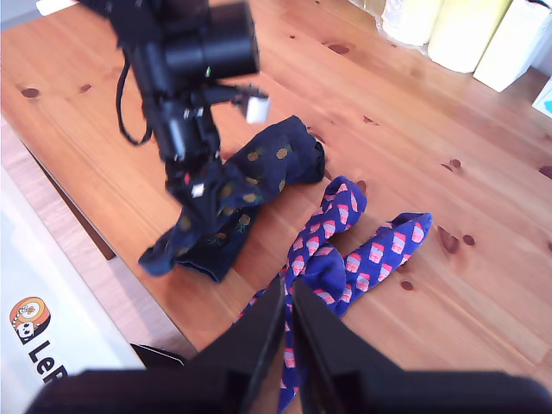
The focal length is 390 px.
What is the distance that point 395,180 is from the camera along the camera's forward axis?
547mm

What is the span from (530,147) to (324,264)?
0.405 metres

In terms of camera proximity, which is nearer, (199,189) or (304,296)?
(304,296)

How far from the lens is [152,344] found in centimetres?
41.0

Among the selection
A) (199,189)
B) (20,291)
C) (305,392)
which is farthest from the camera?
(20,291)

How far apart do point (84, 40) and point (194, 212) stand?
0.521 m

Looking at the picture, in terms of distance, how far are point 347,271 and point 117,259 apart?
270 mm

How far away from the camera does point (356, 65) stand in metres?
0.695

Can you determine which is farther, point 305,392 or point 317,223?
point 317,223

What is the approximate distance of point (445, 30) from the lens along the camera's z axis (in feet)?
2.196

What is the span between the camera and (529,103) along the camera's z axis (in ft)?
2.133

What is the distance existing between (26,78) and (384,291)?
0.654 metres

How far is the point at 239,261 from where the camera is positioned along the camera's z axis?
46.8cm

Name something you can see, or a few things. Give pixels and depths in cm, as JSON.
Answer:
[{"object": "white box", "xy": [34, 327], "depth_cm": 39.5}]

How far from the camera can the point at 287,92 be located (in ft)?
2.129

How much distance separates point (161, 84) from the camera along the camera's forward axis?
0.335 meters

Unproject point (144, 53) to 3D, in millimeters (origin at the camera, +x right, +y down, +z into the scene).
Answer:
(-112, -126, 319)

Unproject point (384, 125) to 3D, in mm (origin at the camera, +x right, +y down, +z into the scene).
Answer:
(160, -131, 610)
